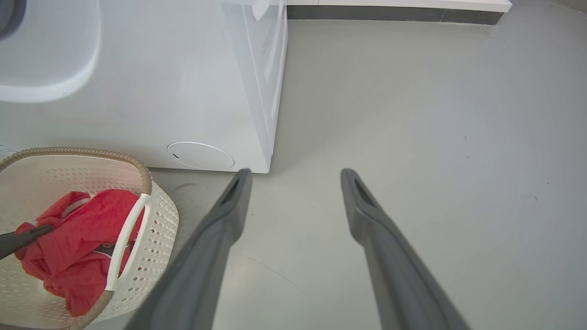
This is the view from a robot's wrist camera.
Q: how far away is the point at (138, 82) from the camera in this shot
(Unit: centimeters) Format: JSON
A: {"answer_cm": 25.1}
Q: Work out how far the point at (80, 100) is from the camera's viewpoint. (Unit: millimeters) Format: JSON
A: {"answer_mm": 286}
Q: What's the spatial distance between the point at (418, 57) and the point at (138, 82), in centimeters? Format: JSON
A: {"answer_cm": 69.6}
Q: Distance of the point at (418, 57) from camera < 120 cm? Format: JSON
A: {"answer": true}
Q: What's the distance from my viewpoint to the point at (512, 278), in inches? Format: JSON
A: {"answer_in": 14.5}
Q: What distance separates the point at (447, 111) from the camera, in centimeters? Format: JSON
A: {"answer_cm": 54.3}
